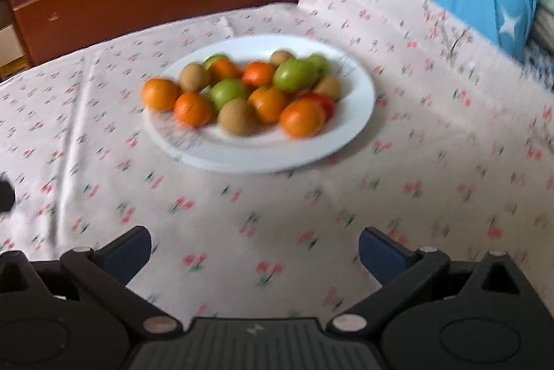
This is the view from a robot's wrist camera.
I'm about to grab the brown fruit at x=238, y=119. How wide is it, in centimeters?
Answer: The brown fruit at x=238, y=119: about 3.0 centimeters.
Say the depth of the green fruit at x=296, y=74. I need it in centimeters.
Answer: Around 25.0 centimeters.
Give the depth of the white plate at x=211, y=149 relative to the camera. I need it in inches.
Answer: Estimated at 9.3 inches.
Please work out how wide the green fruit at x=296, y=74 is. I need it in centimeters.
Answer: Around 3.7 centimeters, I'd say.
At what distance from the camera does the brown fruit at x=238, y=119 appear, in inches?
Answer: I'd say 9.4 inches.
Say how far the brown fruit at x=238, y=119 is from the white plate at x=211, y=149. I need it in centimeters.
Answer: ~2.9 centimeters
